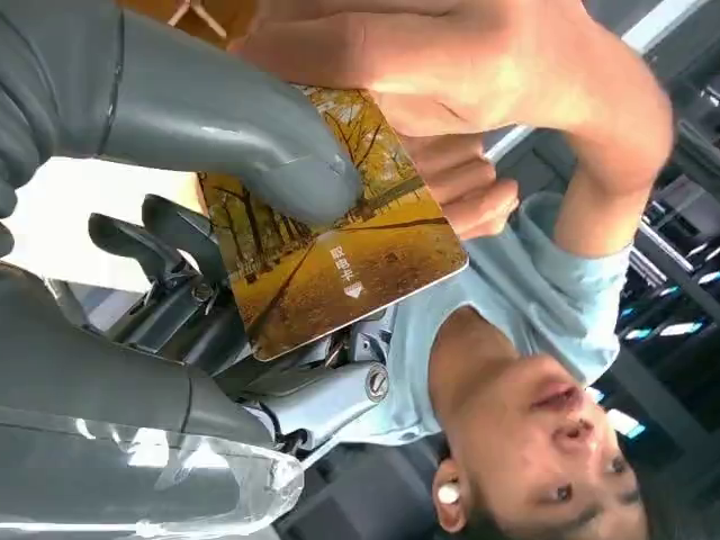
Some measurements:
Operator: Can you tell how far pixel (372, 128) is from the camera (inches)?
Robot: about 5.1 inches
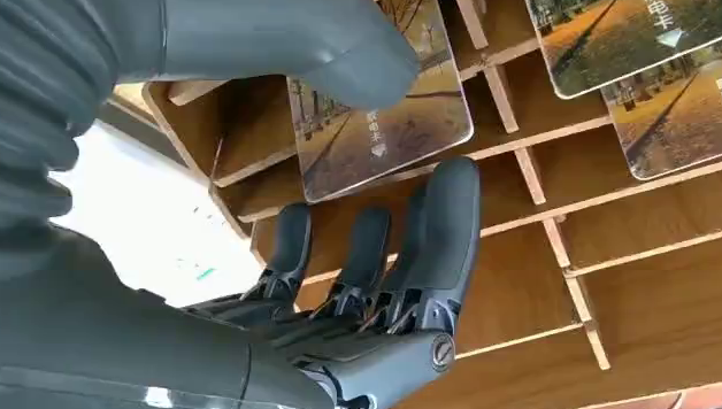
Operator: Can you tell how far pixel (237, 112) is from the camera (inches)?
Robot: about 7.4 inches
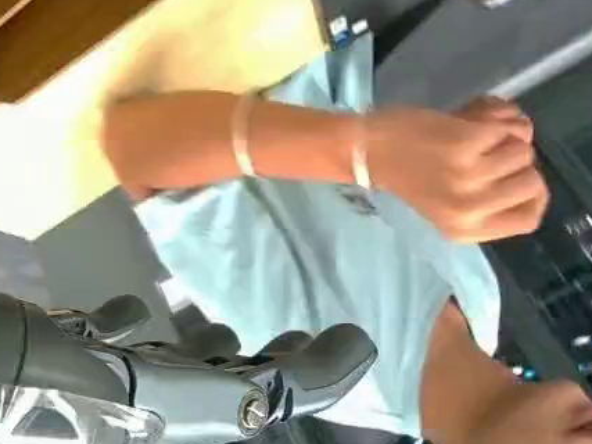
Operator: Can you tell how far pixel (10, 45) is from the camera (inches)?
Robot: about 10.9 inches
